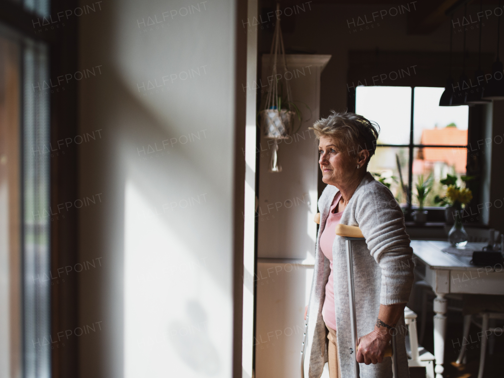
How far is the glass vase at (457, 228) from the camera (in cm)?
318.4
